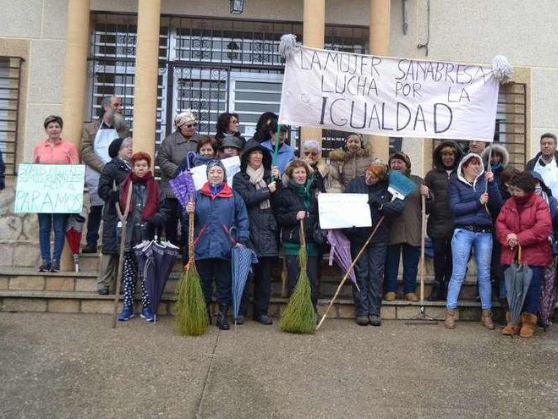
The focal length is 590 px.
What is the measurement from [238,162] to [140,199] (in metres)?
1.11

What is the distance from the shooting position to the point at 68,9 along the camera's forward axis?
8.40 metres

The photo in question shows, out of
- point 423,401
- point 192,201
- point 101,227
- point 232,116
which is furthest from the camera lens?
point 101,227

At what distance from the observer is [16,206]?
661cm

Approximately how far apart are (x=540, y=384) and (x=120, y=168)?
4.47 meters

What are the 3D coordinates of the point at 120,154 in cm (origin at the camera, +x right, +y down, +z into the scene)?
(-174, -61, 660)

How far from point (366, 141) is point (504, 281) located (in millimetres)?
2851

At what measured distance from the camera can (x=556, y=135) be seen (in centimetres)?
904

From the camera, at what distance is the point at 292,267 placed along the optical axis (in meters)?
6.00

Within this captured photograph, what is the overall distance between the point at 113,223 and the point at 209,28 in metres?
4.36

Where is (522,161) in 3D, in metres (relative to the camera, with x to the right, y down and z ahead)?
(3.79, -0.75, 9.00)

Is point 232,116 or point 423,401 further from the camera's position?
point 232,116

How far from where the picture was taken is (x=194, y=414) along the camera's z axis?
3.83 metres

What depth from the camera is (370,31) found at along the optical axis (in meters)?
8.46

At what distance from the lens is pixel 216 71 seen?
30.1 ft

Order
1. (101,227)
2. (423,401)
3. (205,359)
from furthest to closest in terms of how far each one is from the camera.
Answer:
(101,227) → (205,359) → (423,401)

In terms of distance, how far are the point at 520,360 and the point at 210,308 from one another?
3.00 metres

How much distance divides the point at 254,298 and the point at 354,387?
2.01 m

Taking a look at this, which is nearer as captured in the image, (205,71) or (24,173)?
(24,173)

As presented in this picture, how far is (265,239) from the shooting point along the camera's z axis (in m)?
5.96

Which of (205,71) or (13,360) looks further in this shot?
(205,71)

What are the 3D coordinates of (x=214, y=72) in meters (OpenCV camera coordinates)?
(-1.00, -2.12, 9.19)

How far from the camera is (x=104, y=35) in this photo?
913 cm
